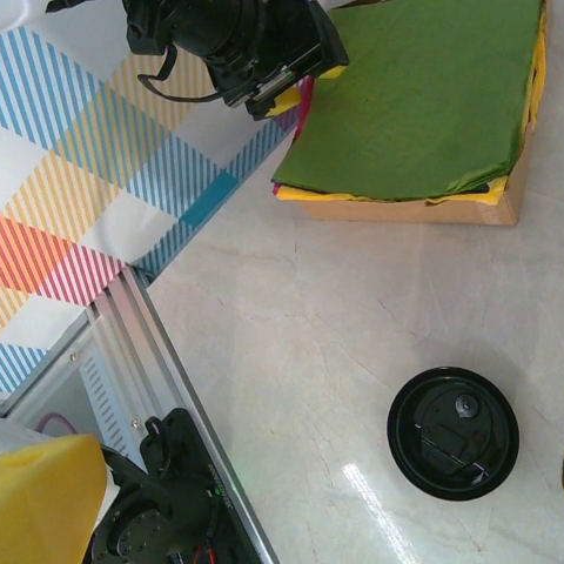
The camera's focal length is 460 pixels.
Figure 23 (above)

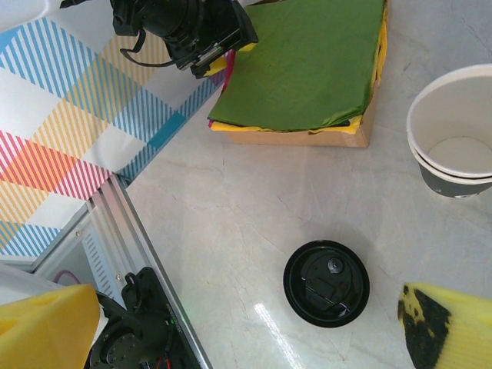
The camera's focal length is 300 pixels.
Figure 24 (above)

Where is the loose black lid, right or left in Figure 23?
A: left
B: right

B

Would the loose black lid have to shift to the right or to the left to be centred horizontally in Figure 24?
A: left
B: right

A

